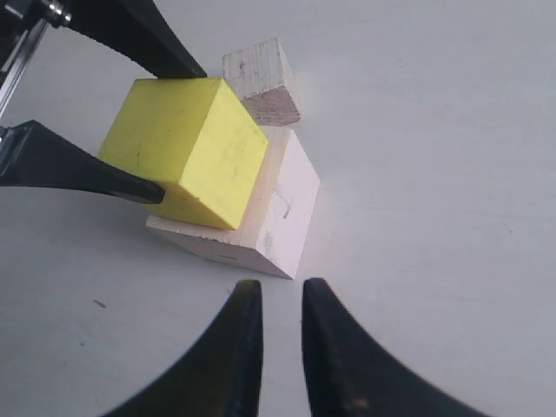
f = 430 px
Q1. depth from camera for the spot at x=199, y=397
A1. 2.6 inches

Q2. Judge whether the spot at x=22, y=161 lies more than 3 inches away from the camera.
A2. yep

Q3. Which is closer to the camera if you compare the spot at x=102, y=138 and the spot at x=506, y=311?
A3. the spot at x=506, y=311

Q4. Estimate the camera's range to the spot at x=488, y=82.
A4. 12.7 inches

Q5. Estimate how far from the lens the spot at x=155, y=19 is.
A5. 7.6 inches

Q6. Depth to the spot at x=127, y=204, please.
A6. 15.7 inches

